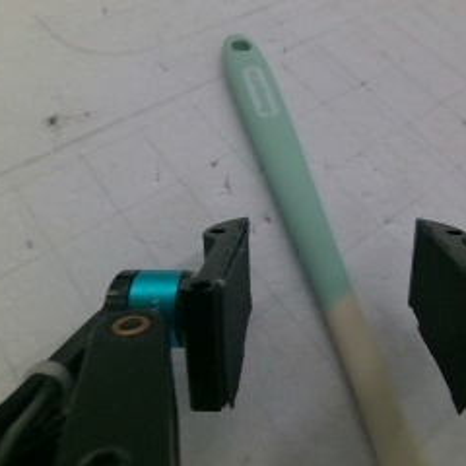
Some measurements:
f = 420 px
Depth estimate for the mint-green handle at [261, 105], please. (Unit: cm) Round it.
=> 14 cm
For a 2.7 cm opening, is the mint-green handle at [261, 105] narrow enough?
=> yes
